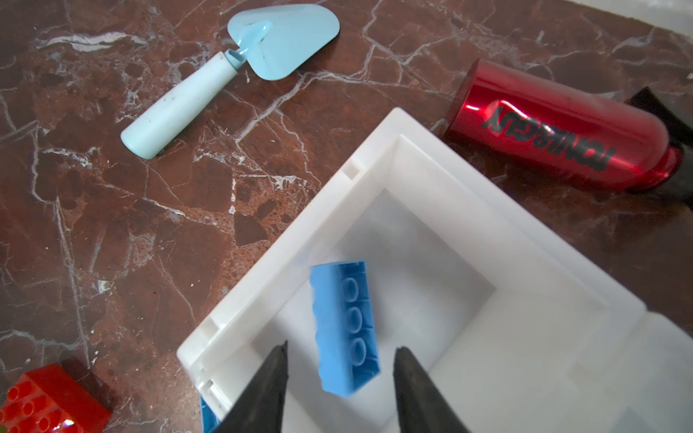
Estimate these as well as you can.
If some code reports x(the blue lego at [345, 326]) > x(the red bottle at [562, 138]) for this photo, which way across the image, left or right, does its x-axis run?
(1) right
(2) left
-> (2) left
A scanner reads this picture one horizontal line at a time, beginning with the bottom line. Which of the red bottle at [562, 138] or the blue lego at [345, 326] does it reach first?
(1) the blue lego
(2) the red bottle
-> (1) the blue lego
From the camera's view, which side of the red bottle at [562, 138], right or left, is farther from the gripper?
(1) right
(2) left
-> (1) right
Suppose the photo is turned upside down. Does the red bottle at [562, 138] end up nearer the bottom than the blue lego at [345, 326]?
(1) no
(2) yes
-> (2) yes
